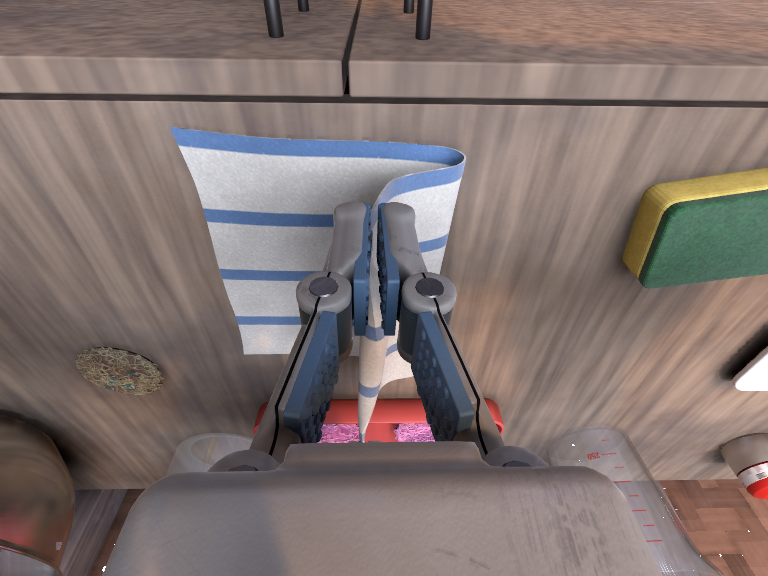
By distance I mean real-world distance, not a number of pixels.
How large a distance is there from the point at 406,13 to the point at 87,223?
307 mm

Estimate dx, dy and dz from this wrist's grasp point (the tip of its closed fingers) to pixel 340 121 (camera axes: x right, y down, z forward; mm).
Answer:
(-21, -80, 76)

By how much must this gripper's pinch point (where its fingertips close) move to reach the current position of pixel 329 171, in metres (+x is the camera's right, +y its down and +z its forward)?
(-0.030, -0.058, 0.095)

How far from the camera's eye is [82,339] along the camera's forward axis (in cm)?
33.0

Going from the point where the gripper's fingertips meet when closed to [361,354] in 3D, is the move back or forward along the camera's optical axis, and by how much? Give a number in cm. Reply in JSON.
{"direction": "forward", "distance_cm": 5.9}

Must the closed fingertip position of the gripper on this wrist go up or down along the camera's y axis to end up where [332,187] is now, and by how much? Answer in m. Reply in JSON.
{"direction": "up", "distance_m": 0.050}

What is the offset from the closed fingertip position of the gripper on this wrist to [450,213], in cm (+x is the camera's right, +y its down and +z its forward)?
(4.5, -3.4, 10.0)

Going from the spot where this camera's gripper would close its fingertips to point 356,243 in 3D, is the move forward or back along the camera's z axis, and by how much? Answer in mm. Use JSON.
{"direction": "back", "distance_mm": 19}

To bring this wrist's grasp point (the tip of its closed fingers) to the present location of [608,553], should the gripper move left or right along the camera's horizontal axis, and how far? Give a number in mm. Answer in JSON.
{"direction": "right", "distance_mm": 32}

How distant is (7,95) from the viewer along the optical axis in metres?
0.206

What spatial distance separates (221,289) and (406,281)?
9.13 inches

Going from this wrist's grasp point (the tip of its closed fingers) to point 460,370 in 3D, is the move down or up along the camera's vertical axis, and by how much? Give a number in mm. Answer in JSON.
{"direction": "down", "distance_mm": 31}

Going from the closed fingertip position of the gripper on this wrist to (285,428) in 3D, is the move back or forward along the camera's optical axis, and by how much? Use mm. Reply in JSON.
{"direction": "back", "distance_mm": 58}

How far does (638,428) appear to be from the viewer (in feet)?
1.512

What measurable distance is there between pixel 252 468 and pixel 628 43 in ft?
1.033

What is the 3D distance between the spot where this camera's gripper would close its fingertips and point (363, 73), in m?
0.117

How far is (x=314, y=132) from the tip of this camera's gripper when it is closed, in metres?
0.116

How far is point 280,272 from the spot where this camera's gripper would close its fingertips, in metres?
0.165

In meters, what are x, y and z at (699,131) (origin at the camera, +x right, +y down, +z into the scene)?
(0.184, -0.091, 0.220)

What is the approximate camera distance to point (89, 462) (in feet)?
1.611
